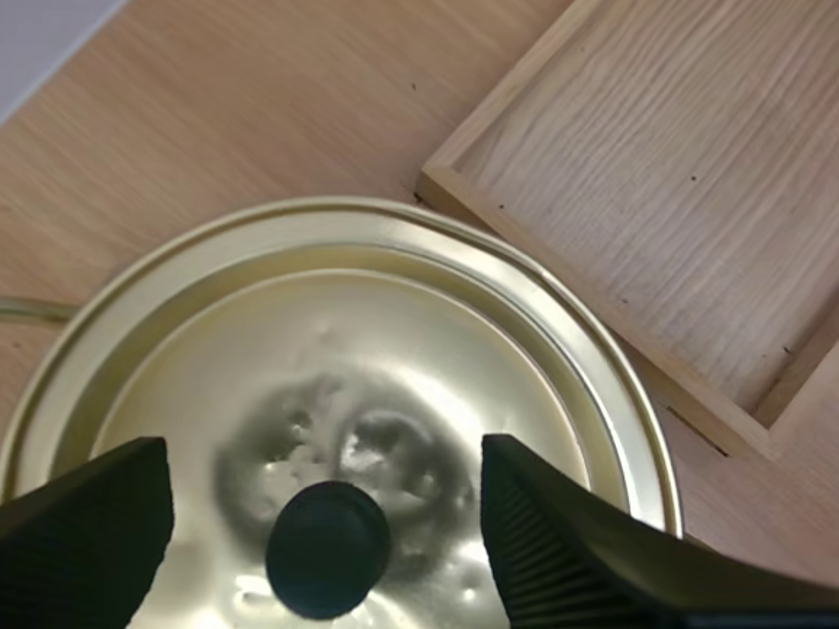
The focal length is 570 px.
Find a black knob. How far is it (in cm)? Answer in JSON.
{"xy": [329, 550], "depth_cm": 11.2}
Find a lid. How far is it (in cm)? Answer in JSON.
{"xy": [390, 354], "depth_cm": 14.6}
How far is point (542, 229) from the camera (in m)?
0.217
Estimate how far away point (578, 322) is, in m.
0.148
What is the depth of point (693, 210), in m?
0.220
